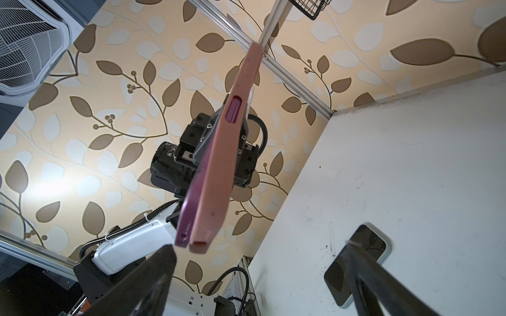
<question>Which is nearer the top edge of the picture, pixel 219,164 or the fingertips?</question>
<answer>pixel 219,164</answer>
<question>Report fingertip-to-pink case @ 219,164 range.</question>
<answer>5cm</answer>
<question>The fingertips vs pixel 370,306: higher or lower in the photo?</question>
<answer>higher</answer>
